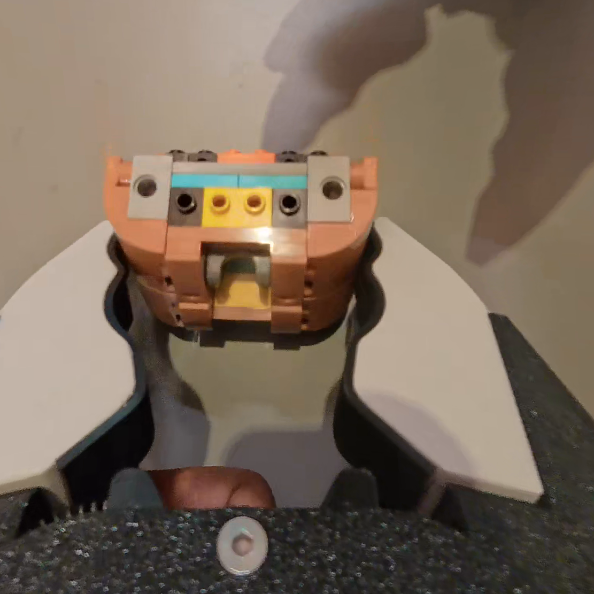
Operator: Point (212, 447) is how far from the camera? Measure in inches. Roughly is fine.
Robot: The camera is separated from point (212, 447) by 5 inches.
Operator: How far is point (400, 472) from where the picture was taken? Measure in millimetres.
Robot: From the viewpoint of this photo, point (400, 472) is 72 millimetres away.
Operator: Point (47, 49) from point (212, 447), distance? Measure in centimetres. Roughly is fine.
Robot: The real-world distance between point (47, 49) and point (212, 447) is approximately 16 centimetres.
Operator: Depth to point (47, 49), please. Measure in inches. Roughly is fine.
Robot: The range from the camera to point (47, 49) is 6 inches.
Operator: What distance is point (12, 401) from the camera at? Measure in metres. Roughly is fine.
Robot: Point (12, 401) sits 0.07 metres from the camera.
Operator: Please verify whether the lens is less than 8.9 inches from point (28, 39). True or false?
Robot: True.
